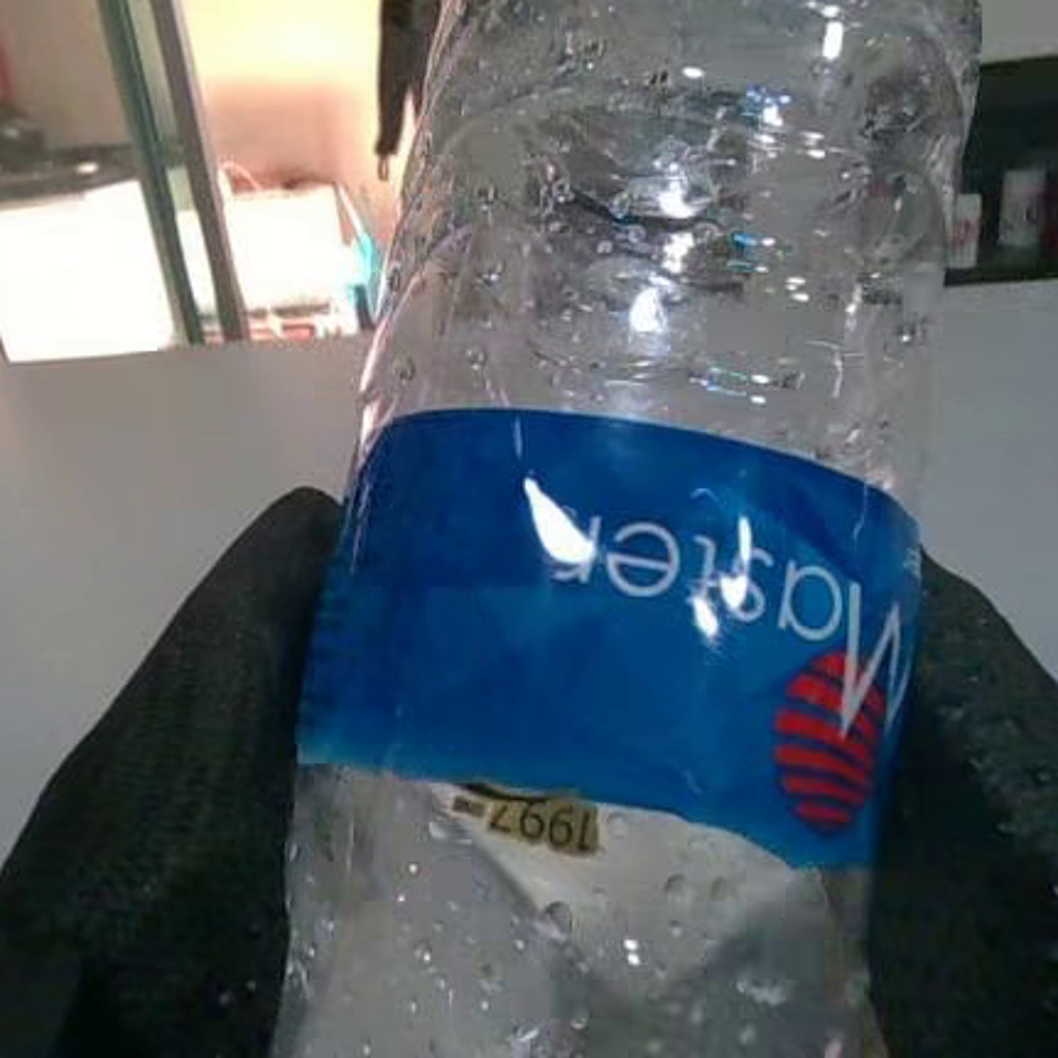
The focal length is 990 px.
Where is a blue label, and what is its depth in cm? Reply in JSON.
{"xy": [587, 605], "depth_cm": 6.5}
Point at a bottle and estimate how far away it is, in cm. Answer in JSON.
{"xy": [610, 659], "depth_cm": 6.5}
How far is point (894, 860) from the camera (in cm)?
7.1
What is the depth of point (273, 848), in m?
0.067
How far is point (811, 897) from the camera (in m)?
0.067
